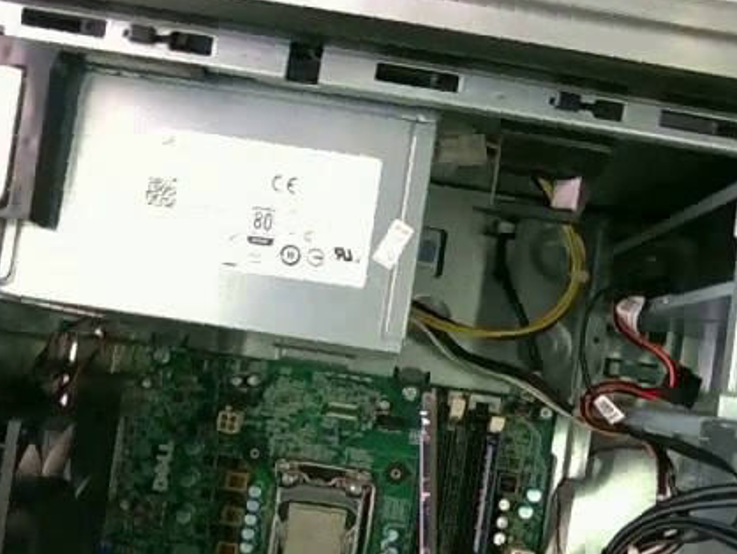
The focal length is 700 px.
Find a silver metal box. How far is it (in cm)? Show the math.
Pixel: (230, 205)
Edges: (65, 180), (412, 233)
Apparent size = √((412 − 65)² + (233 − 180)²) = 351 px
Real size ≈ 11.3 cm
Distance = focal length × real size / apparent size = 700 × 11.3 / 351 = 22.5 cm
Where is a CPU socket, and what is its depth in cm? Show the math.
Pixel: (320, 517)
Edges: (274, 522), (361, 537)
Apparent size = √((361 − 274)² + (537 − 522)²) = 88 px
Real size ≈ 4.5 cm
Distance = focal length × real size / apparent size = 700 × 4.5 / 88 = 35.8 cm
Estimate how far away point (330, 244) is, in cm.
22.7
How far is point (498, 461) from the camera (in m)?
0.36
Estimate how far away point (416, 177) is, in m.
0.23
